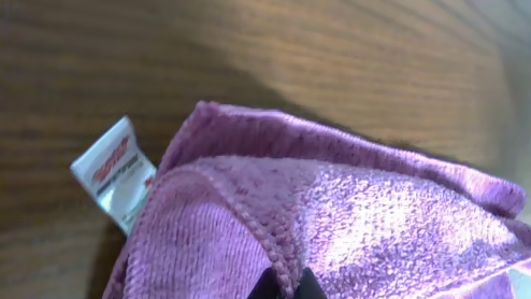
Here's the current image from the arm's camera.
Between the cloth near (370,235) and the white label near (115,171), the one more in the foreground is the white label.
Measured across, the white label near (115,171) comes to 2.3 cm.
